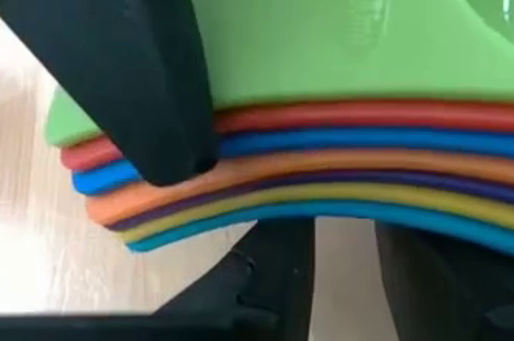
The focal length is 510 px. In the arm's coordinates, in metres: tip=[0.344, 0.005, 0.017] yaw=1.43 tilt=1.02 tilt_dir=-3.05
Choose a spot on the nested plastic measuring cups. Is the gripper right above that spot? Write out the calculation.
Nested plastic measuring cups: at (463, 141)
Going straight down, the gripper lands at: (353, 212)
Gap right in the image ≈ 0.025 m
Gap up in the image ≈ -0.016 m, ignoring height (the point only appears above the landing spot because of the viewpoint)
Image right, in the arm's axes = (cos(yaw), sin(yaw)) = (cos(1.43), sin(1.43)) = (0.140, 0.990)
Image up, in the arm's axes = (-sin(yaw), cos(yaw)) = (-0.990, 0.140)
Move = gap right × image right + gap up × image up = 0.025 × (0.140, 0.990) + (-0.016) × (-0.990, 0.140) = (0.019, 0.023) m
Target = tip + move = (0.344, 0.005) + (0.019, 0.023) = (0.363, 0.028) m
Distance to move = √(0.019² + 0.023²) = 0.030 m
Lined up (within 0.02 m)? 0.030 ≥ 0.02, so no
